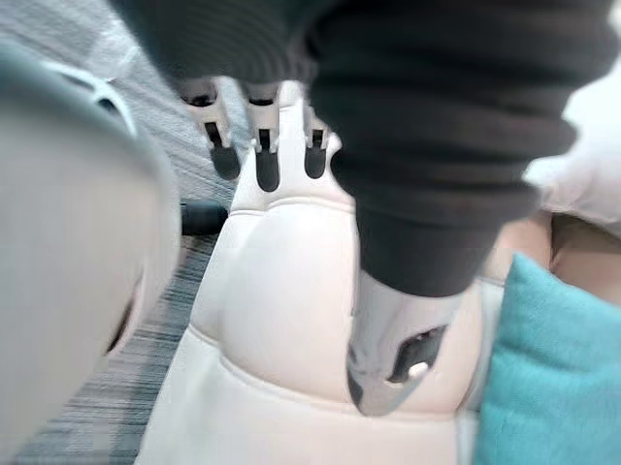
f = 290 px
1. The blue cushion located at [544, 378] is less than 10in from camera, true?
No
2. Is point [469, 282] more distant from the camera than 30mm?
Yes
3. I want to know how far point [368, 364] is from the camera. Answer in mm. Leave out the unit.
85
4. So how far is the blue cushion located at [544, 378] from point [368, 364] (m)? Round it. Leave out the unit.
0.38
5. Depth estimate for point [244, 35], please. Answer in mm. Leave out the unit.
61
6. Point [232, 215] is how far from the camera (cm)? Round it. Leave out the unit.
47
